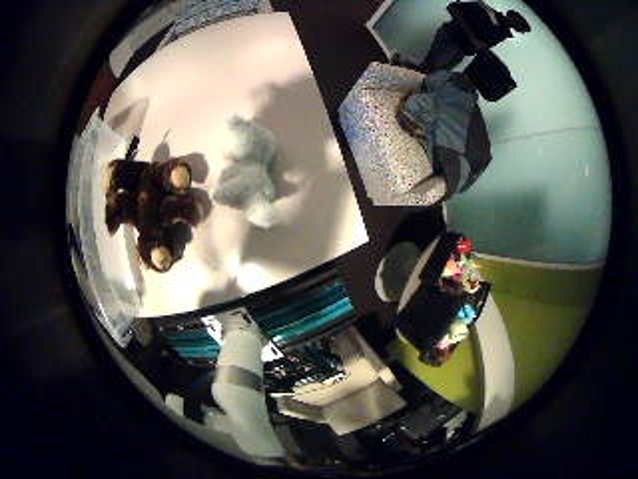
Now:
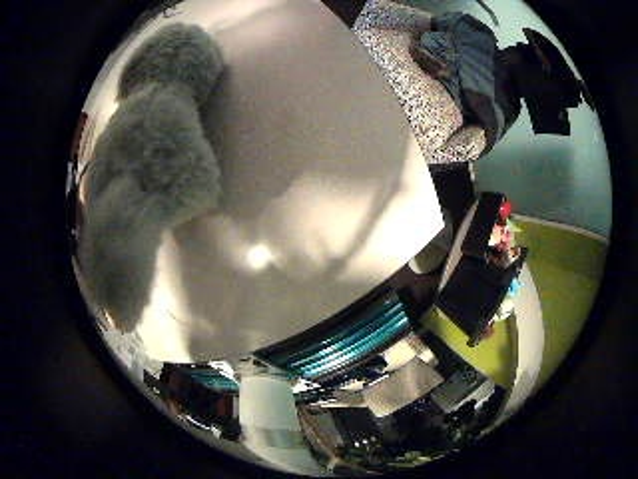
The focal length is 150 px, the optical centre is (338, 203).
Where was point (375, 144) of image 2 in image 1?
[332, 196]
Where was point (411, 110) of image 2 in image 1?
[386, 162]
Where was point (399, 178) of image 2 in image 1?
[341, 211]
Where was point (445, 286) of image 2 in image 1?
[403, 308]
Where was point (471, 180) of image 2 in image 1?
[444, 222]
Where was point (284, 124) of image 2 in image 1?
[296, 183]
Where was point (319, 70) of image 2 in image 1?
[314, 159]
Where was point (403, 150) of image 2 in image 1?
[346, 199]
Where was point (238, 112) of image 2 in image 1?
[279, 173]
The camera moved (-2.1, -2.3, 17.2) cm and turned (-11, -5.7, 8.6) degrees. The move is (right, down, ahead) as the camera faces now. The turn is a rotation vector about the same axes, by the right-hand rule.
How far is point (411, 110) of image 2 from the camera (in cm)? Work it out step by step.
In image 1: (386, 162)
Lens distortion: too large to triangulate
Depth by eye ≈ 54.1 cm
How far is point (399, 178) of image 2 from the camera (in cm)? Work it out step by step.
In image 1: (341, 211)
Lens distortion: small
Without the rotation = (341, 211) rotated by (11, 5.7, -8.6) degrees = (355, 180)
Disparity in x = 355 − 399 = -44 px
Pixels from centre = 355 − 338 = 17 px
Depth = (focal length × move right − pixels from centre × move ahead) / disparity = (150 × (-2.1) − 17 × 17.2) / (-44) = (-315 − 292.4) / (-44) = -607.4 / (-44) = 13.8 cm
